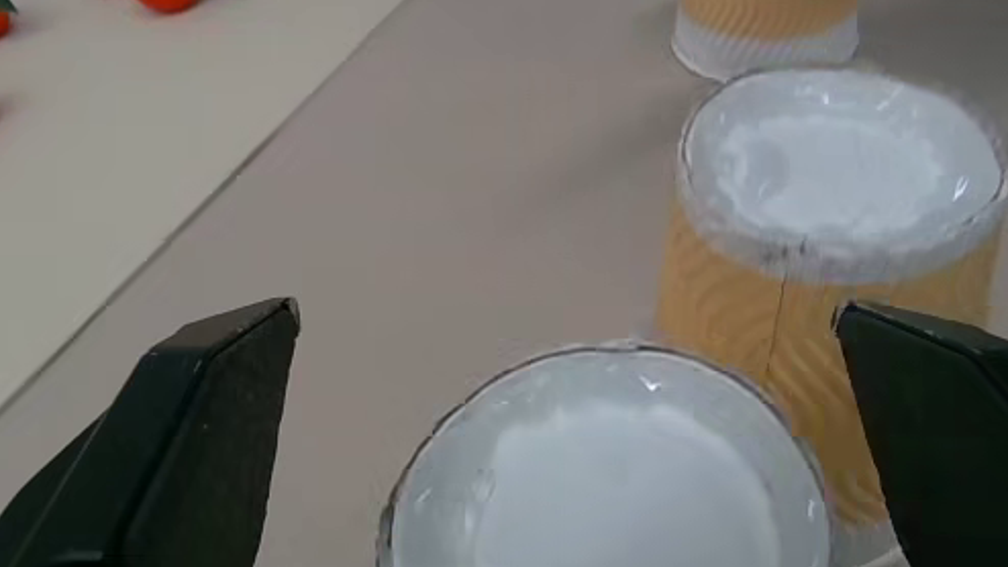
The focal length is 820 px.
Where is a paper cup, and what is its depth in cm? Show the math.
Location: (609, 529)
Endpoints: (380, 550), (831, 550)
Apparent size = 831 − 380 = 451 px
Physical size ≈ 5.4 cm
Distance = focal length × physical size ÷ apparent size = 820 × 5.4 ÷ 451 = 9.8 cm
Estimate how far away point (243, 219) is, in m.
0.278
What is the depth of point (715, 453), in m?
0.103
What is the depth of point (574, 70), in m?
0.319
